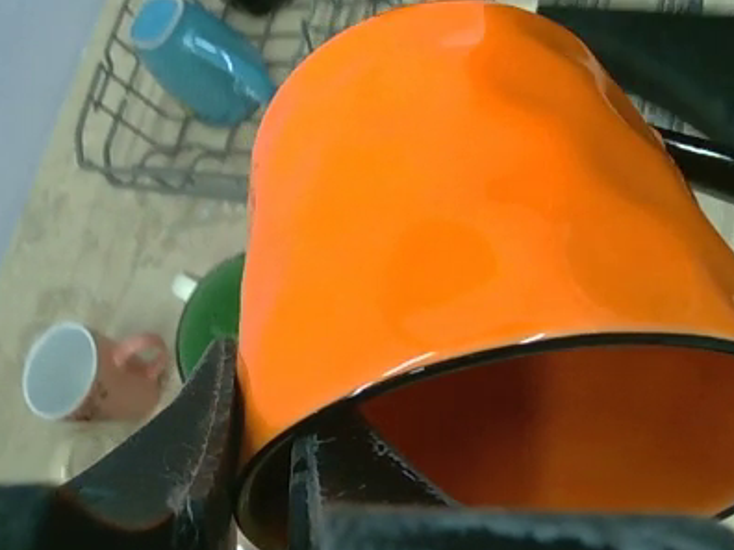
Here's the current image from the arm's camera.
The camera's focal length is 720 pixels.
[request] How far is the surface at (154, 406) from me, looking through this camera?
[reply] About 0.561 meters
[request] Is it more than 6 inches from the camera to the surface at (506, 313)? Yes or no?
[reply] No
